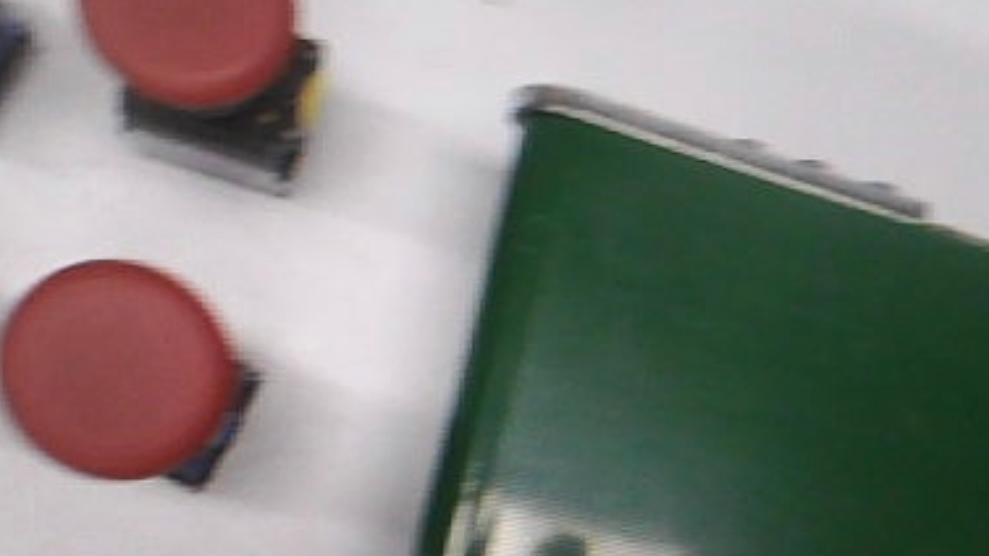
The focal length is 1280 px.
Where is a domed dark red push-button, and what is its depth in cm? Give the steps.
Position in the image: (127, 384)
Edges: (76, 467), (172, 277)
Apparent span = √((172 - 76)² + (467 - 277)²) = 213 px
Physical span ≈ 3.6 cm
Distance from the camera = focal length × physical span / apparent span = 1280 × 3.6 / 213 = 21.6 cm
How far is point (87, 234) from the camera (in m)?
0.292
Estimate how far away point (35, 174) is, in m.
0.292
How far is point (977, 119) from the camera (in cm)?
33.2
